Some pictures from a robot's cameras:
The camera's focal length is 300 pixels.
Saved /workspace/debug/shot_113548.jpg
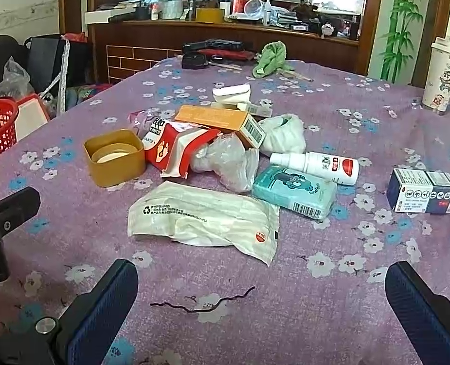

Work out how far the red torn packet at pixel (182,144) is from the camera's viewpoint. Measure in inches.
12.0 inches
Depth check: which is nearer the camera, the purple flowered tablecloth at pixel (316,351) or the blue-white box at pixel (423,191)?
the purple flowered tablecloth
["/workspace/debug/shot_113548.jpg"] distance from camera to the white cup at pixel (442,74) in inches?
20.9 inches
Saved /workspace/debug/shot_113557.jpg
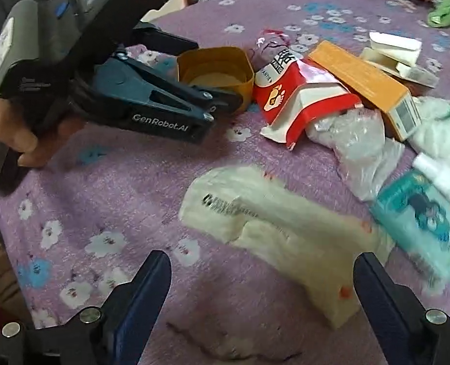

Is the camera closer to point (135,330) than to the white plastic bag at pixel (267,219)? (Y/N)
Y
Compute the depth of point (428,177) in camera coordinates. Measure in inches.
7.4 inches
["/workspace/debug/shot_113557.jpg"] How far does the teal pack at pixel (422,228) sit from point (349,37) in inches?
11.3 inches
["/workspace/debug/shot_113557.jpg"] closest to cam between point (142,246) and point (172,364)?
point (172,364)
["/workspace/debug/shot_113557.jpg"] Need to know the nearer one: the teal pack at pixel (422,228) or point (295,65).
the teal pack at pixel (422,228)
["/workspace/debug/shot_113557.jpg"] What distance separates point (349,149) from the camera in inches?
7.1 inches
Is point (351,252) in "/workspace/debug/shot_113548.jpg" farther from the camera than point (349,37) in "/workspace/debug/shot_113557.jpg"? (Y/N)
N
